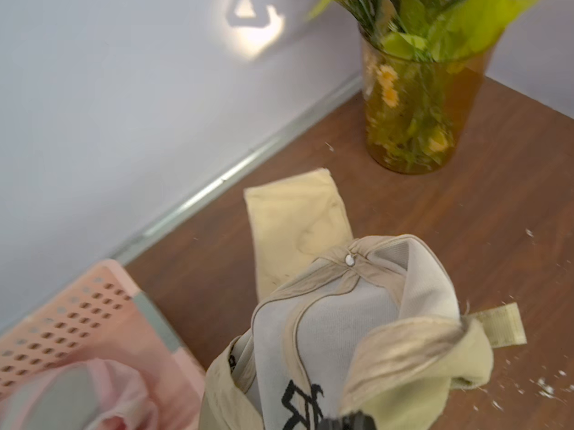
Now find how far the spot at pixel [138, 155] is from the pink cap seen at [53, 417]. My estimate is 28.0 centimetres.
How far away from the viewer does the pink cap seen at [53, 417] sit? Close to 31.2 centimetres.
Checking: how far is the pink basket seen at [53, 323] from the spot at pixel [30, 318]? Around 2.0 centimetres.
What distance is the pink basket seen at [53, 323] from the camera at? It's 37.2 centimetres away.
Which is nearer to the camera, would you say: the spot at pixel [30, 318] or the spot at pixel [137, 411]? I'd say the spot at pixel [137, 411].
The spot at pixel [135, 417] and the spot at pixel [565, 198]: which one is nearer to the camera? It's the spot at pixel [135, 417].
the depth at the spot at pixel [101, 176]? Close to 42.7 centimetres.
